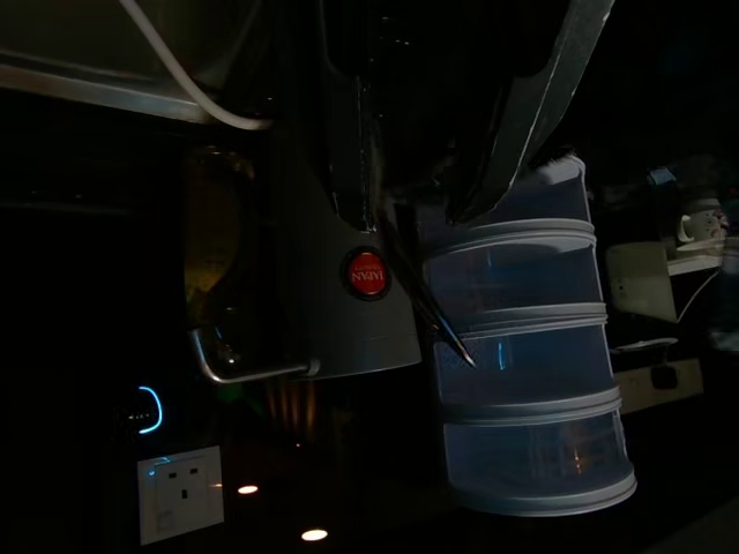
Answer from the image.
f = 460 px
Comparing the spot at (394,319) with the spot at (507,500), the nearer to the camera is the spot at (394,319).
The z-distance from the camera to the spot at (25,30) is 0.370 metres.
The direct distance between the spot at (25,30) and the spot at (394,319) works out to 0.388 metres.
